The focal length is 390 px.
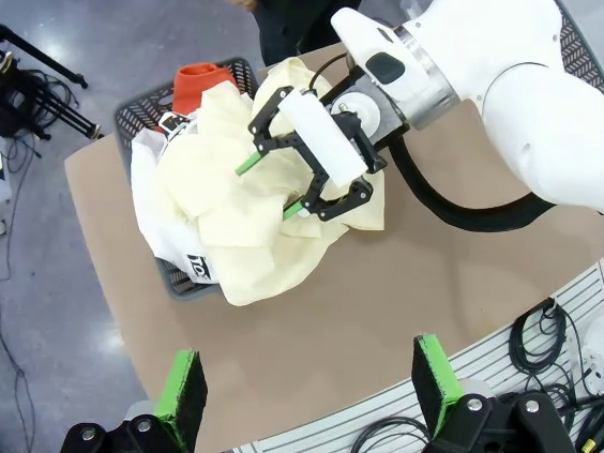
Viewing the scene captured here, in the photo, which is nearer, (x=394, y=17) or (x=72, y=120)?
(x=72, y=120)

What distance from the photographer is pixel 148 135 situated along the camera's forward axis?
0.488m

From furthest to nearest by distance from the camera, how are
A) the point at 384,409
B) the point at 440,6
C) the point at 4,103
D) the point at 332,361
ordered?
1. the point at 4,103
2. the point at 384,409
3. the point at 332,361
4. the point at 440,6

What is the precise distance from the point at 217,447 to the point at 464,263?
1.763 feet

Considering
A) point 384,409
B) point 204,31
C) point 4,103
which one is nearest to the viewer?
point 384,409

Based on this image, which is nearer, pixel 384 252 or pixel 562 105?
pixel 562 105

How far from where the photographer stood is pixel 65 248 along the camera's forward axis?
56.96 inches

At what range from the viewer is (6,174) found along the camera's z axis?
57.20 inches

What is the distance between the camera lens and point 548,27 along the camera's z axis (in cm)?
24.9

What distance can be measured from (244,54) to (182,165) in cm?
134.8

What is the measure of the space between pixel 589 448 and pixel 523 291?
0.616m

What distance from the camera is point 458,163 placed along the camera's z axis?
0.652 metres

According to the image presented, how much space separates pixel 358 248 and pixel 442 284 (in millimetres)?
162

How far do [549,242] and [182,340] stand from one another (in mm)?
702

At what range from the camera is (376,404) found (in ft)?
2.447

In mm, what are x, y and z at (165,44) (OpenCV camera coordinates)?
(-613, -830, 1552)

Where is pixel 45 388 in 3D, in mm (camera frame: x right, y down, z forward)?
(-1167, 735, 1383)

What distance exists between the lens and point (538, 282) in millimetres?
642

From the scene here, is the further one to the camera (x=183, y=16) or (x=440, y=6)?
(x=183, y=16)

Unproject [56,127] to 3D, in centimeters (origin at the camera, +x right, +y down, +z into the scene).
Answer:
(-112.5, -46.1, 149.3)

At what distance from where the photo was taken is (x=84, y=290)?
4.711 ft

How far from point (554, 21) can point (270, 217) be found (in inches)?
13.19

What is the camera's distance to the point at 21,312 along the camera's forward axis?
4.624ft
